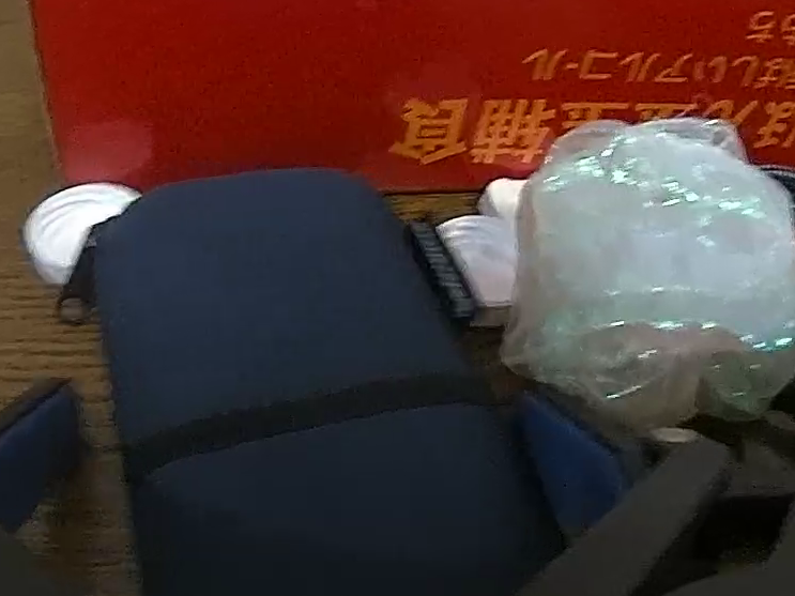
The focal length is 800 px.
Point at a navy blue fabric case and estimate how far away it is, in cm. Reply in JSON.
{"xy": [316, 445], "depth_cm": 12.7}
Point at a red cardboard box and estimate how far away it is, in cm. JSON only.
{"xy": [423, 78], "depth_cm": 18.8}
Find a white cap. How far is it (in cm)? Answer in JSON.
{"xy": [54, 232], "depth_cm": 18.6}
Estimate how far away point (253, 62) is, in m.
0.181
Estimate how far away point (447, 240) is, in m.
0.179
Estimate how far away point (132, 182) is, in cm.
20.3
